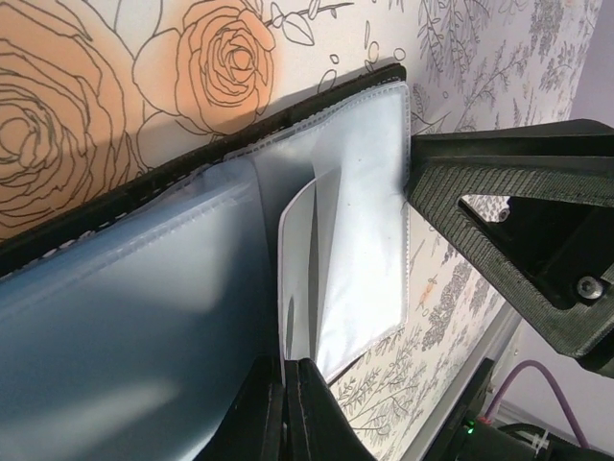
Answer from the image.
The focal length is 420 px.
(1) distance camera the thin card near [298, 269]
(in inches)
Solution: Its depth is about 4.3 inches.
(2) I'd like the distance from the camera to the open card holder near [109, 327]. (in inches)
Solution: Its depth is about 2.8 inches.
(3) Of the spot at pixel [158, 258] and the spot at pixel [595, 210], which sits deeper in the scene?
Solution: That would be the spot at pixel [595, 210].
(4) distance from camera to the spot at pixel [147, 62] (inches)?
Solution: About 2.7 inches from the camera.
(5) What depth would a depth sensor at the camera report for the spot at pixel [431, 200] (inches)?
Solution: Depth: 5.5 inches.
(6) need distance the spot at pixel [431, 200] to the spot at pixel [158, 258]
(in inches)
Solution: About 3.7 inches apart.
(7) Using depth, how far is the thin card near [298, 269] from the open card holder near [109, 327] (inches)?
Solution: roughly 2.0 inches
